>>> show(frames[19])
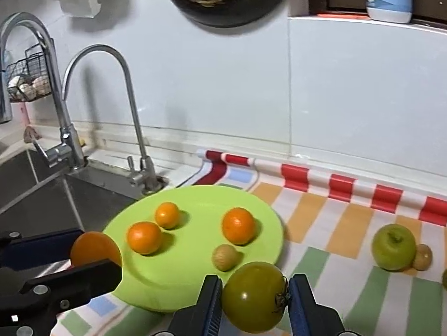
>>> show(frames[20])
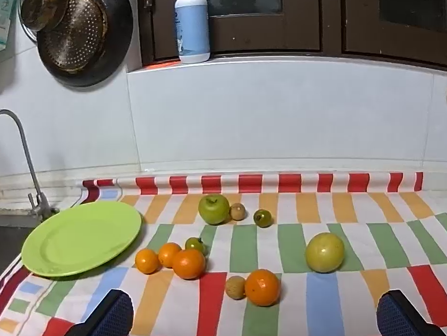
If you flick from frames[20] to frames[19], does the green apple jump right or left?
right
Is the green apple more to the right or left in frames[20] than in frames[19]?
left
